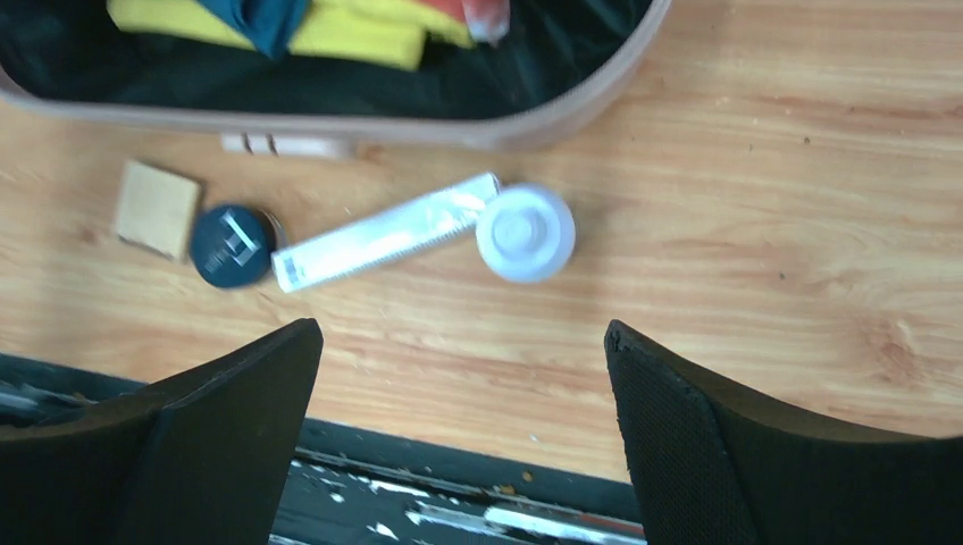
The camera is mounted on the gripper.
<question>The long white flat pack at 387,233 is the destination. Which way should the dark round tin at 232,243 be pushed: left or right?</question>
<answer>Right.</answer>
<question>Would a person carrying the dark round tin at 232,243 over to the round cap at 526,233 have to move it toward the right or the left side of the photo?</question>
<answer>Right.</answer>
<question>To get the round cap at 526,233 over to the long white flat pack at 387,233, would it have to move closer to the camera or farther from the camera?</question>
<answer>Farther.</answer>
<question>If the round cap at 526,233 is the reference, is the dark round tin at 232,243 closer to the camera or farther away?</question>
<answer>Farther.</answer>
